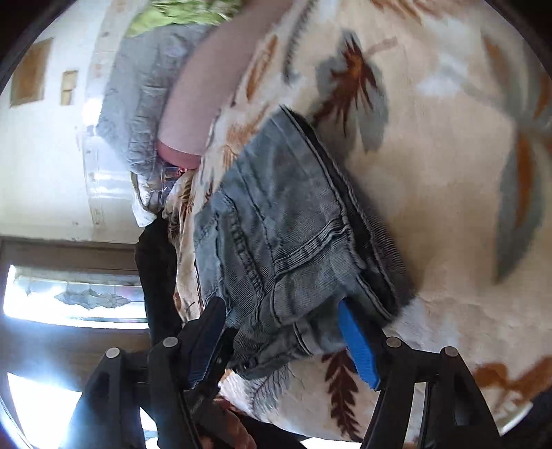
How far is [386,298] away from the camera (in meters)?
0.099

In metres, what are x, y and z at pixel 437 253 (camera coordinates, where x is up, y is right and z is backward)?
(-0.006, 0.080, -0.086)

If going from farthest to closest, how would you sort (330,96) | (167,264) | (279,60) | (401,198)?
1. (167,264)
2. (279,60)
3. (330,96)
4. (401,198)

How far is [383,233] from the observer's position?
0.112m

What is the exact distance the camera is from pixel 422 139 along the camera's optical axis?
0.291ft

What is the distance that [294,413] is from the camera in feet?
0.509

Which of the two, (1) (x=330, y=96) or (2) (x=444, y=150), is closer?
(2) (x=444, y=150)

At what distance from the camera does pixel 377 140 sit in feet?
0.380

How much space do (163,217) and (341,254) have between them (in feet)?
3.047

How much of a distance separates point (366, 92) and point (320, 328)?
17.0 centimetres

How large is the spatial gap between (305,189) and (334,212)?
0.028m

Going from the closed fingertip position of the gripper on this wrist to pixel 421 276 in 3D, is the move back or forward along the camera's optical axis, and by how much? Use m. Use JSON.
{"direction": "back", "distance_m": 0.038}

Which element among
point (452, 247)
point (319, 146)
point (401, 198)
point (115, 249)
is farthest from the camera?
point (115, 249)

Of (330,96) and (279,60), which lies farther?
(279,60)

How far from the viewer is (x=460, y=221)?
7.5 centimetres

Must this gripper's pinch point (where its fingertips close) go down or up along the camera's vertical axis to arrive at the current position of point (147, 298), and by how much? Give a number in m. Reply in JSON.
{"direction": "down", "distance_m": 0.166}

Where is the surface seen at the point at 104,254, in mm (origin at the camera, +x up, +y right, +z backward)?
(-70, -1098, -991)

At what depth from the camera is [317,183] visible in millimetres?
125

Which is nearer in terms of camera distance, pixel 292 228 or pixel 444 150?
pixel 444 150

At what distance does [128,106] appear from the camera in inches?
16.58

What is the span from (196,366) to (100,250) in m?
1.418

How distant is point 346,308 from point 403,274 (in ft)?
0.124

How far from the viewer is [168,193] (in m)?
0.748

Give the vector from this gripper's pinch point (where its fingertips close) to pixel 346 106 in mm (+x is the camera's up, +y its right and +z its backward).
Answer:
(145, 53, -8)

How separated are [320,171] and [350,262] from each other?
59 mm

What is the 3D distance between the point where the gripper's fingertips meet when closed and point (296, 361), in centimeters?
7.4

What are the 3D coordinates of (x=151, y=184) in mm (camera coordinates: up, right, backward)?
(223, -492, -687)
